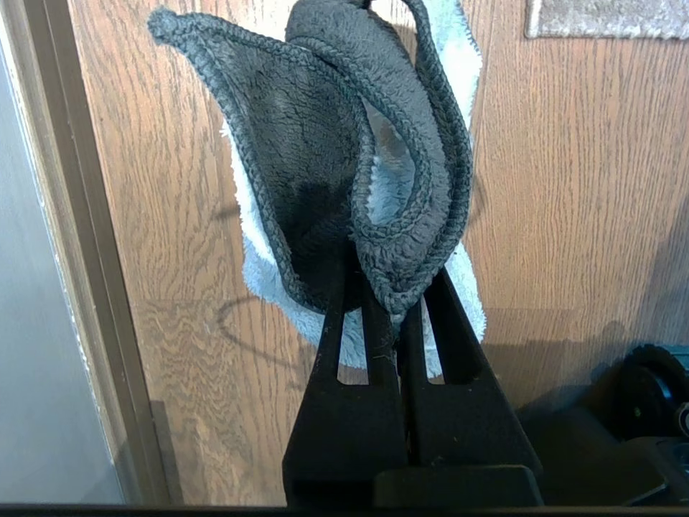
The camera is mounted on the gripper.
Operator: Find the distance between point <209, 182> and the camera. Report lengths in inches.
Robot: 18.7 inches
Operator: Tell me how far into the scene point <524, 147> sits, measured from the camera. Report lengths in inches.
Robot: 17.9 inches
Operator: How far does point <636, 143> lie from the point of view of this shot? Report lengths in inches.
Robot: 17.6 inches
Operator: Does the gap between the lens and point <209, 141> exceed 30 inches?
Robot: nope
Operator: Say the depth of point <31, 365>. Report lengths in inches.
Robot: 16.1 inches
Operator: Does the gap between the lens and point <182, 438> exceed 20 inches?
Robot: yep
